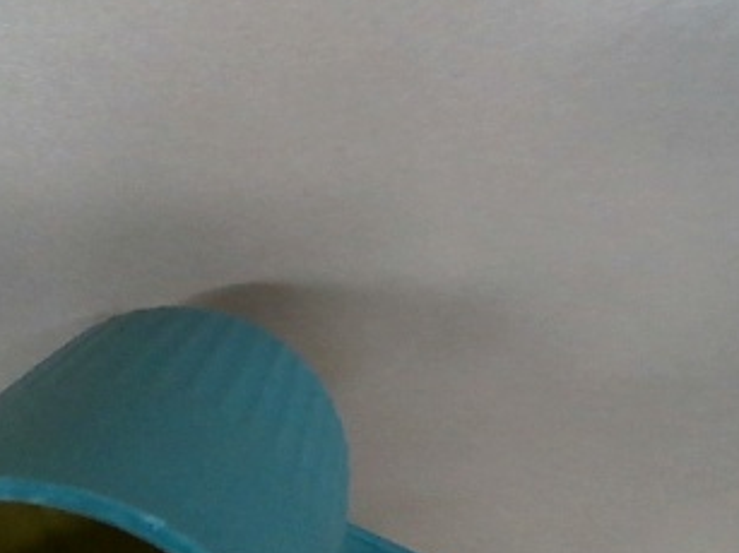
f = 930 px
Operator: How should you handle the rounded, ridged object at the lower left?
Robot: Grip it gently around its ridged side, keeping clear of the open end in case something is inside.
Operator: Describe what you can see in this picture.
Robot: A teal, ridged, cup-like object with a dark yellowish inside sits at the lower left against a plain pale grey surface.
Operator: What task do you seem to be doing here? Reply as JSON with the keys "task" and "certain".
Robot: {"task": "unclear, possibly approaching or handling a teal cup-like object", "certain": false}
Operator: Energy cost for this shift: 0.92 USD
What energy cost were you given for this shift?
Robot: 0.92 USD
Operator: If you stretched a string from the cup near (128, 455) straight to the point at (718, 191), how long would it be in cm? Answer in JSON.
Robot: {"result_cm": 15.3}
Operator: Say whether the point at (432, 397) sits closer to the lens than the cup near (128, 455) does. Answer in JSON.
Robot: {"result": false}
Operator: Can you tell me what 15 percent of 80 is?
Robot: 15 percent of 80 is 12.
